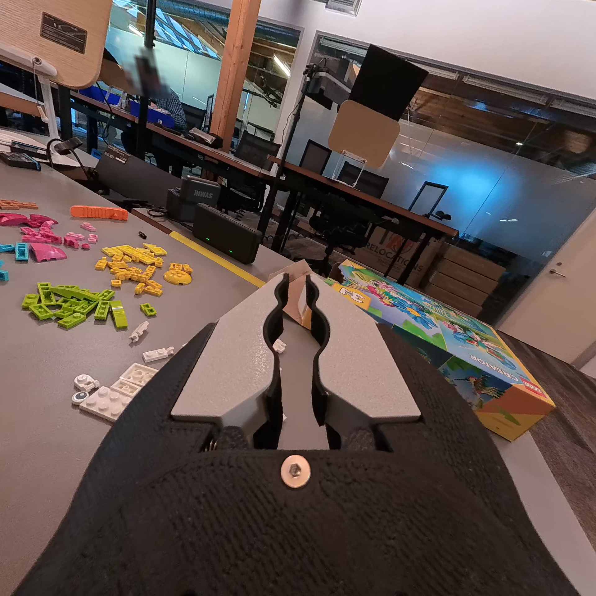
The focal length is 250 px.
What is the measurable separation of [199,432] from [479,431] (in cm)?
6.8

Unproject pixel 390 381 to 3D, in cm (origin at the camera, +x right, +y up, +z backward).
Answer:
(2.7, -2.5, -7.3)

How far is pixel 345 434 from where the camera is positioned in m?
0.072

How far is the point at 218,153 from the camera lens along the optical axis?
170.7 centimetres

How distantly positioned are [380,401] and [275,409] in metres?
0.141

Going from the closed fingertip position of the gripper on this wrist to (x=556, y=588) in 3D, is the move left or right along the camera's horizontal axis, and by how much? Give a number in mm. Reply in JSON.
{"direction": "right", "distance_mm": 42}

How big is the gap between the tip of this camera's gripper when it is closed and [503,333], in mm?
4117

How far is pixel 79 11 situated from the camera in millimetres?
449

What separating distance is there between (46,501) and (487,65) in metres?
4.147

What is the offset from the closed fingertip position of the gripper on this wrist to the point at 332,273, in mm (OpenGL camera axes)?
(61, 29, -286)

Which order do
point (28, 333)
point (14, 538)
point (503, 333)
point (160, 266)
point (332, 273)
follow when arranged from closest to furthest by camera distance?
point (14, 538)
point (28, 333)
point (160, 266)
point (332, 273)
point (503, 333)

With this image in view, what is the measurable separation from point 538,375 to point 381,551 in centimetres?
341.6

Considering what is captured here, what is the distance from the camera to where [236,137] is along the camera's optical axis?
14.845ft

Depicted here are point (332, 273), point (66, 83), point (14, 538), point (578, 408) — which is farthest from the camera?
point (578, 408)

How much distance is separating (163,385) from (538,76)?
162.12 inches

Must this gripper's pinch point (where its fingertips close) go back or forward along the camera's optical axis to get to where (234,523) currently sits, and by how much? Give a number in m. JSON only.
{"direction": "back", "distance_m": 0.110}

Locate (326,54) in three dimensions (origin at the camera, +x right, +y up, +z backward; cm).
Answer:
(37.8, 323.8, -332.5)

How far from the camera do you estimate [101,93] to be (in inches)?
90.76

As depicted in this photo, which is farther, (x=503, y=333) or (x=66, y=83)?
(x=503, y=333)

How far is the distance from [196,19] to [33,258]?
5.594 meters

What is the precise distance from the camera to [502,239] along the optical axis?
120.35 inches

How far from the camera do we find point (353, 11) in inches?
115.55

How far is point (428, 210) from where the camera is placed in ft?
6.663

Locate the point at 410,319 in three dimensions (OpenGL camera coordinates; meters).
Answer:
(0.136, -0.026, -0.301)

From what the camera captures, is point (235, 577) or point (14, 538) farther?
point (14, 538)

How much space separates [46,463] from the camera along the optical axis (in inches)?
4.87

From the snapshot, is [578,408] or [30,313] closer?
[30,313]
